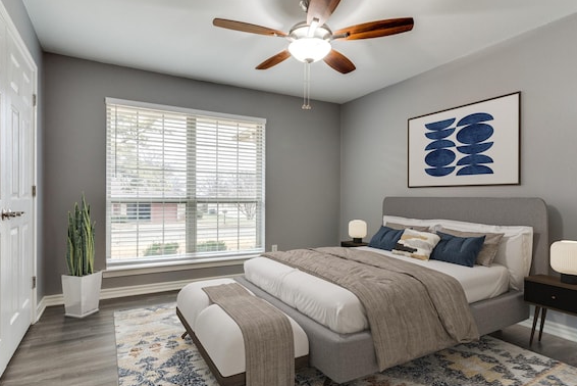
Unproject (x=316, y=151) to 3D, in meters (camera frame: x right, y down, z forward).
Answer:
(0.43, -0.65, 5.20)

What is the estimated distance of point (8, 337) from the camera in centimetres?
213

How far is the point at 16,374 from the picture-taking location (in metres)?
2.05

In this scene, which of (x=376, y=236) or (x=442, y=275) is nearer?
(x=442, y=275)

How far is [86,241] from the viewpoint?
316 centimetres

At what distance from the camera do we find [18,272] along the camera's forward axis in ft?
7.93

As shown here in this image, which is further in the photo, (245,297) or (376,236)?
(376,236)

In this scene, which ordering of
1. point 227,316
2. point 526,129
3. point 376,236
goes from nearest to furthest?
point 227,316 < point 526,129 < point 376,236

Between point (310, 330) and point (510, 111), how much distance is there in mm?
2860

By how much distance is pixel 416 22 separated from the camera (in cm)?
292

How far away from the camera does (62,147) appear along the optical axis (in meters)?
3.48

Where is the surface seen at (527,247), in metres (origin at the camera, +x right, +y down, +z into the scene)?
(2.06, 0.47, 2.93)

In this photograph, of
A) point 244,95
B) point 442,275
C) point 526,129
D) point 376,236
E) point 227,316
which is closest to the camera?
point 227,316

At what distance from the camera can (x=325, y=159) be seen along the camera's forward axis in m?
5.29

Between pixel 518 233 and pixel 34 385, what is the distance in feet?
12.5

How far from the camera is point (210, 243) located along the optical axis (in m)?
4.38

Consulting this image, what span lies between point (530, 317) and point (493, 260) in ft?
2.25

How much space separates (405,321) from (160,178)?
317 cm

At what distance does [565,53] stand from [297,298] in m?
3.06

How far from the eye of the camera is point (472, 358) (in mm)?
2468

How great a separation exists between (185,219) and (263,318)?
259 cm

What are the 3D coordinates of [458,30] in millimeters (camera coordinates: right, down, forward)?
(1537, -1476, 3091)
